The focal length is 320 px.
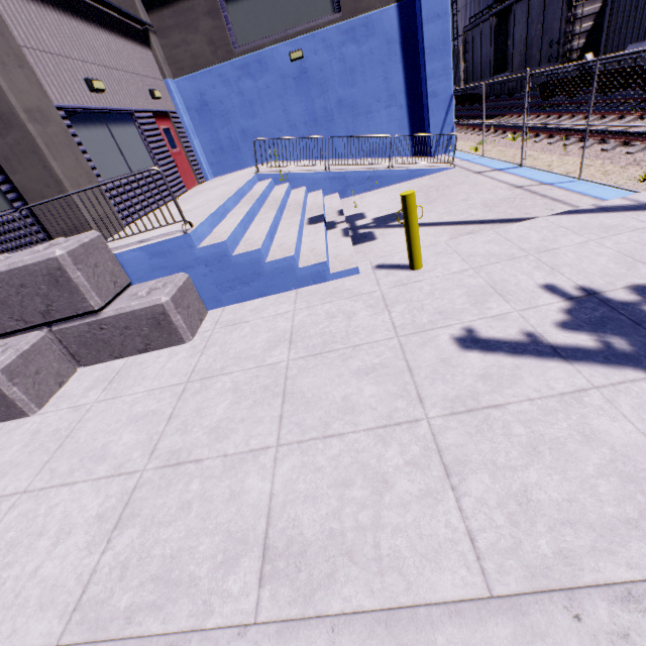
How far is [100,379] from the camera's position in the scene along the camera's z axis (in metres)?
4.87

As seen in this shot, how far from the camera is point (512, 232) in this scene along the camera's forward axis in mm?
5402

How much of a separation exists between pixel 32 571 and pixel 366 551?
106 inches

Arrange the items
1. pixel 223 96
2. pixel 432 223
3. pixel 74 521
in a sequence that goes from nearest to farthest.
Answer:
pixel 74 521, pixel 432 223, pixel 223 96

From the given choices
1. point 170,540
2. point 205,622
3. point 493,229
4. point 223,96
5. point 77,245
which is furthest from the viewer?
point 223,96

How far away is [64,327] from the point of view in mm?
4910

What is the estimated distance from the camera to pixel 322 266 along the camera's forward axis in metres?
5.52

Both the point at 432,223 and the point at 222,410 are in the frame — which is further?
the point at 432,223

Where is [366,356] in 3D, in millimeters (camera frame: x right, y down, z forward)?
(505, 389, 3715)

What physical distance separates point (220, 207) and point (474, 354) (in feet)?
19.0

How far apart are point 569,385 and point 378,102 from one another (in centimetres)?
1341

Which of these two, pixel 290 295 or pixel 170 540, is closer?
pixel 170 540

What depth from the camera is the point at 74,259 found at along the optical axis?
4.48 meters

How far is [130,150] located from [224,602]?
1063cm

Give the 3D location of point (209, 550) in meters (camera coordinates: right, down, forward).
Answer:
(-0.83, 1.66, 2.36)

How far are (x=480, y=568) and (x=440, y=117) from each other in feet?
47.7

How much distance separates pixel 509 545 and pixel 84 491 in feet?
12.0

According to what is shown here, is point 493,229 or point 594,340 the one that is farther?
point 493,229

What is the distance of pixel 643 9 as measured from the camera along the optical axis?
426 inches

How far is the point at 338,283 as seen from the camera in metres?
5.50

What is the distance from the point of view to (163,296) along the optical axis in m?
4.73

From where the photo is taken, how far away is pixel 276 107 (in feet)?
41.4

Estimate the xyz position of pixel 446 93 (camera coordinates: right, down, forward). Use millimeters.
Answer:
(4606, -8553, 12031)
